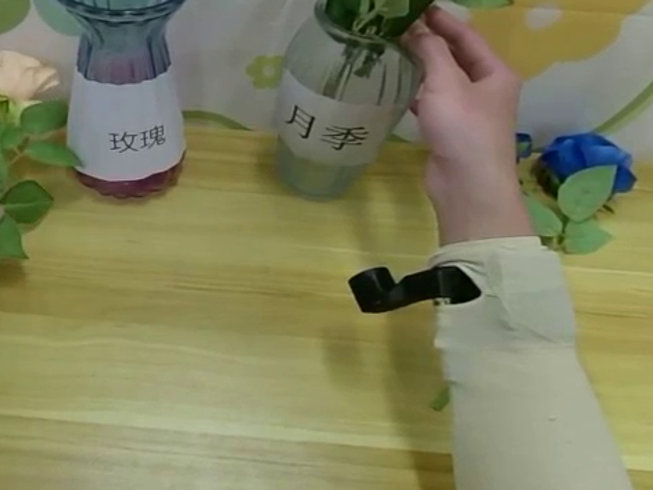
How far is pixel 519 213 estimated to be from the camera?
1.361 ft

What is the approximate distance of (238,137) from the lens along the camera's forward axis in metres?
0.622

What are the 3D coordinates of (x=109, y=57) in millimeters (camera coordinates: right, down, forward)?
(-149, -144, 418)

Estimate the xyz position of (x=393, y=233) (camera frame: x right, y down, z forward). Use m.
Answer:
(0.055, -0.013, 0.591)

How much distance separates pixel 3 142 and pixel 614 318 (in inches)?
20.05

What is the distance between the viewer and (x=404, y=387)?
502 mm

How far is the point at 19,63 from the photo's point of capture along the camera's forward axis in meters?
0.501

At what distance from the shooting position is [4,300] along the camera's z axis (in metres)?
0.460

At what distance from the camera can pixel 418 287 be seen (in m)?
0.410

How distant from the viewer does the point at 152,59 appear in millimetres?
436

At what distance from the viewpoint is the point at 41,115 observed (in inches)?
19.90

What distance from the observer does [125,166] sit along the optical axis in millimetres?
498

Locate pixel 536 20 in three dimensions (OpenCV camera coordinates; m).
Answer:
(0.174, -0.210, 0.569)
